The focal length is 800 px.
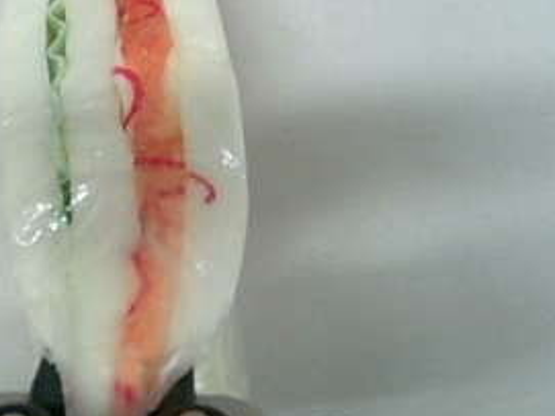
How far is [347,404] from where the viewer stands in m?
0.273

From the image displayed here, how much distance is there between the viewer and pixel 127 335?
0.431ft

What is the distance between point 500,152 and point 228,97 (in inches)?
5.53

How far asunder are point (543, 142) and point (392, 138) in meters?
0.048

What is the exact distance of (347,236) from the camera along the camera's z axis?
258 millimetres

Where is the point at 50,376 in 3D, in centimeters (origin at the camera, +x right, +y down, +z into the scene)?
(-3.8, 2.8, 13.4)

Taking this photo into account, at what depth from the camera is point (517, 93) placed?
25.5 centimetres

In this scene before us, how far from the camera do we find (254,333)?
262mm

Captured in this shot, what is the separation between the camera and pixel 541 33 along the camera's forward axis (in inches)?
9.89

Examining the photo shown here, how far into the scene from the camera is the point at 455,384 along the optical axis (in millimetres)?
277

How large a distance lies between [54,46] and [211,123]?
1.33 inches

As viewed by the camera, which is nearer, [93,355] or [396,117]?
[93,355]

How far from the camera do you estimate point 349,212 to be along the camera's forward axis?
10.10 inches

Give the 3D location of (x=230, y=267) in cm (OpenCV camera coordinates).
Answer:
(-0.8, 1.0, 13.8)

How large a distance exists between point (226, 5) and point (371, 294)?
0.338 ft

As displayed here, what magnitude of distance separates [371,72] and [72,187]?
0.134 m

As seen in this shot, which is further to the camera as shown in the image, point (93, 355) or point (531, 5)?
point (531, 5)

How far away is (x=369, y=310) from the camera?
0.266 metres

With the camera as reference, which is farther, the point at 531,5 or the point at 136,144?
the point at 531,5

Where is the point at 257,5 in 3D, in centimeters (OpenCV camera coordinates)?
(-0.6, -6.1, 23.6)

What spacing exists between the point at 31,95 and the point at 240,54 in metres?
0.107
